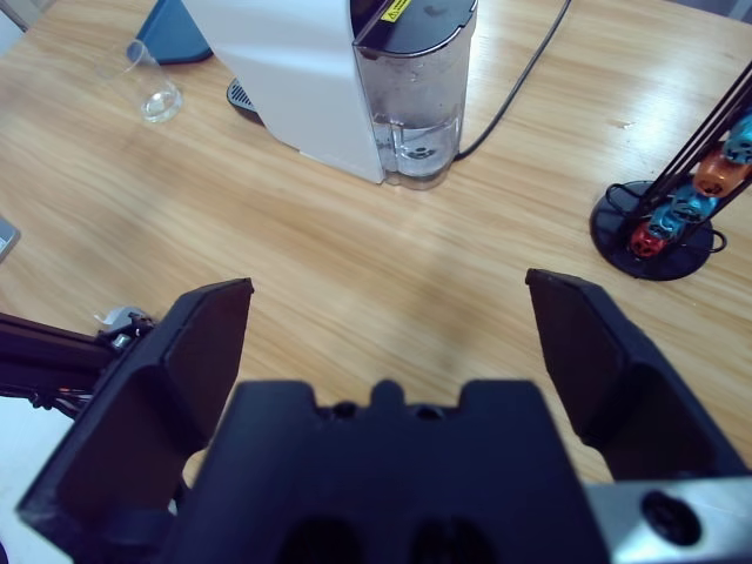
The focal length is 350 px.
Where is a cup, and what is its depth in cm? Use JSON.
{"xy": [129, 67], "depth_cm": 44.8}
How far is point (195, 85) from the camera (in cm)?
53.2
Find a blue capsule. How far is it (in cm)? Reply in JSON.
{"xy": [690, 206], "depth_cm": 25.3}
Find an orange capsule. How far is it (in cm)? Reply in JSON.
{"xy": [719, 175], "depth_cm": 22.1}
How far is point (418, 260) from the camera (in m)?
0.381
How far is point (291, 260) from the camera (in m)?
0.405
